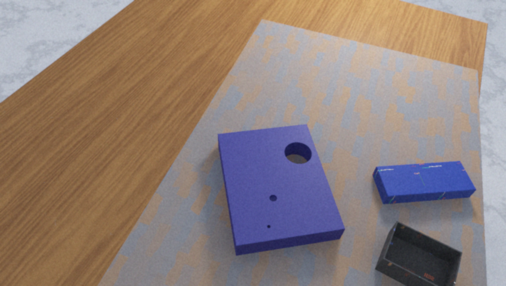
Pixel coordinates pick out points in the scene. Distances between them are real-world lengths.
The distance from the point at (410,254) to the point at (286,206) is 165 millimetres.
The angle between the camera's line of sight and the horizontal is 51°.
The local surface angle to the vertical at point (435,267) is 90°.
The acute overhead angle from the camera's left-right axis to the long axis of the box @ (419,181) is 6°.
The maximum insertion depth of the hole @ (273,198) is 5 millimetres.
